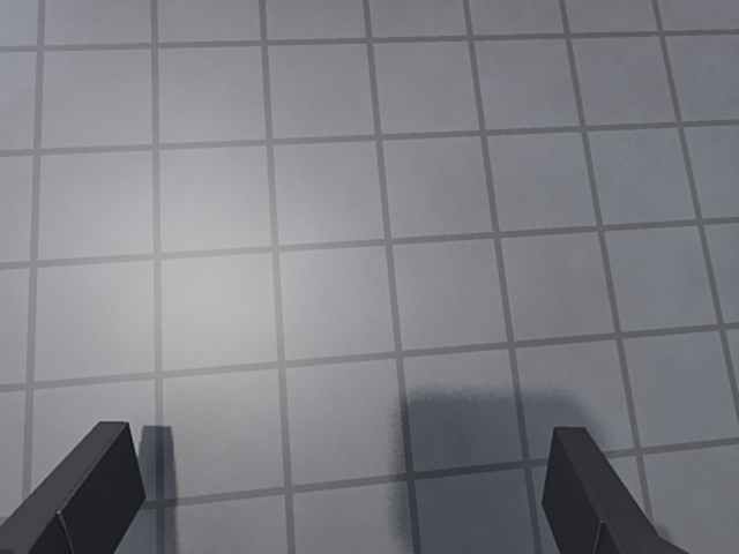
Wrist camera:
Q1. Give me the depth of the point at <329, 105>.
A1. 5.8 inches

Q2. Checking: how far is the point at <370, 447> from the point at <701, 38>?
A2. 6.7 inches

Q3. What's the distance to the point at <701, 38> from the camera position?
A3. 6.4 inches

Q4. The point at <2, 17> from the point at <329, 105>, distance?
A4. 3.9 inches

